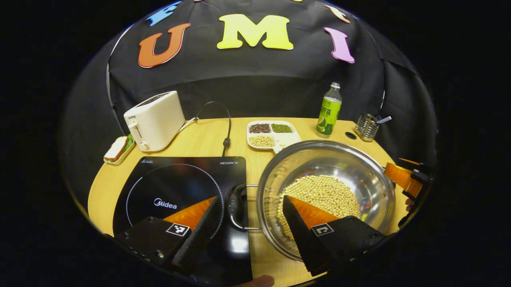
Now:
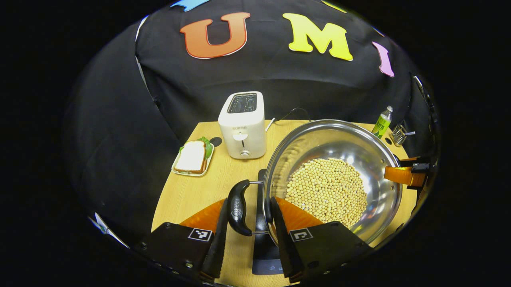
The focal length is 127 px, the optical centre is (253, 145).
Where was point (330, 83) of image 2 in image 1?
[265, 76]
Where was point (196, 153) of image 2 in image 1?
[119, 145]
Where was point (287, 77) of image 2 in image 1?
[213, 75]
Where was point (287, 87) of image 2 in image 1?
[214, 86]
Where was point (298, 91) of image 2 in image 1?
[226, 88]
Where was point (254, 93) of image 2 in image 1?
[169, 92]
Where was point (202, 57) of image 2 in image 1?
[146, 66]
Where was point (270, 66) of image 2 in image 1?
[198, 67]
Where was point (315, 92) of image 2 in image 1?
[246, 88]
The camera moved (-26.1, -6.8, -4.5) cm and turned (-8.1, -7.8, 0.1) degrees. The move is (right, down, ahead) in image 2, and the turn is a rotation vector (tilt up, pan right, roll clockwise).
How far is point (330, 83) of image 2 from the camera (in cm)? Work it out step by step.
Match in image 1: (265, 76)
Lens distortion: too large to triangulate
Depth by eye ≈ 47.2 cm
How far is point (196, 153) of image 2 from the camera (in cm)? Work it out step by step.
Match in image 1: (119, 145)
Lens distortion: too large to triangulate
Depth by eye ≈ 36.1 cm
